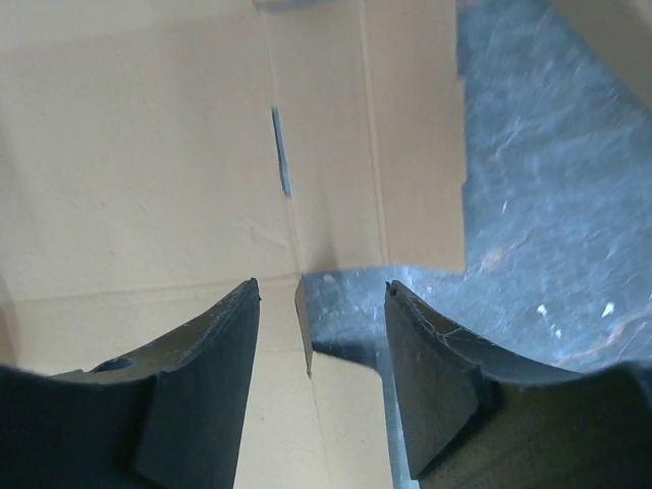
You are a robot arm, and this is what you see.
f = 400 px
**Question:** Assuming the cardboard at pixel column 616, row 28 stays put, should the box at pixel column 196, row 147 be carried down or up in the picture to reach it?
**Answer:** up

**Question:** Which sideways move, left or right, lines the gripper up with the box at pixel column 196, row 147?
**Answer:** left

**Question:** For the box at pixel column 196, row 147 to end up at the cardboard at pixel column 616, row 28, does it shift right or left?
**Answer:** right

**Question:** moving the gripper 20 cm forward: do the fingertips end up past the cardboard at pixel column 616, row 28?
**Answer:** Yes

